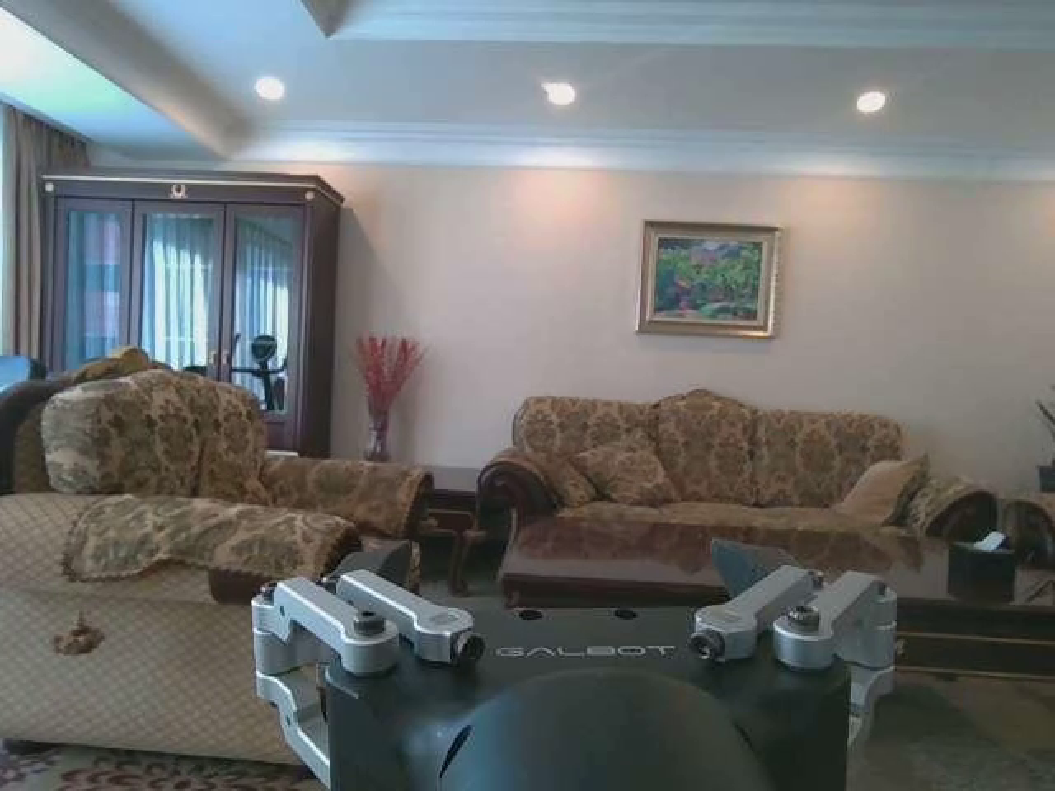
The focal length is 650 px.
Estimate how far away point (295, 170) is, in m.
3.899
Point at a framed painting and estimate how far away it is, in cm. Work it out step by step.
Pixel: (708, 276)
Opposite edges: (639, 276), (779, 283)
Size in pixels = √((779 - 639)² + (283 - 276)²) = 140 px
Real size ≈ 80.8 cm
Distance from the camera = focal length · real size / size in pixels = 650 · 80.8 / 140 = 375.1 cm
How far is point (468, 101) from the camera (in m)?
3.503
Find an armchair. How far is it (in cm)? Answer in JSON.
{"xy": [149, 544], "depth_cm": 145.5}
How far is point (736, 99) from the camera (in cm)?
331.3
